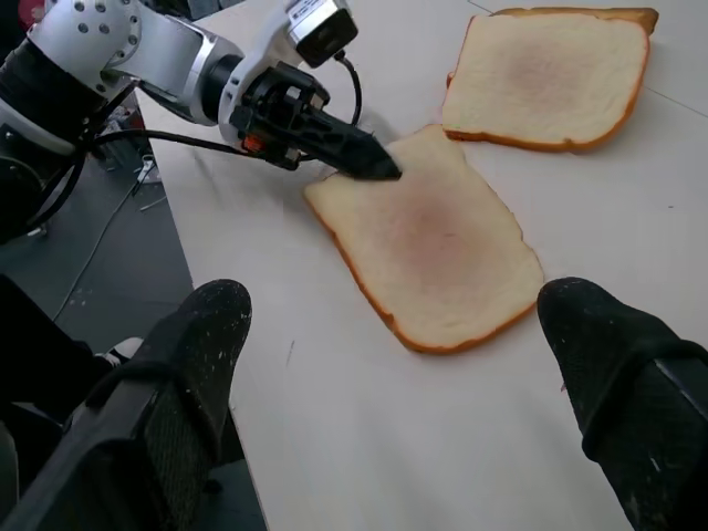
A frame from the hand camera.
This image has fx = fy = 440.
far object point 572,32 vs point 360,295 ... Point 572,32
depth reading for point 176,34 ... 0.29 metres
camera depth of point 334,356 ... 0.25 metres
depth to point 491,194 ... 0.31 metres
point 328,366 z distance from camera ... 0.25 metres
distance from camera to point 47,138 ... 0.29 metres
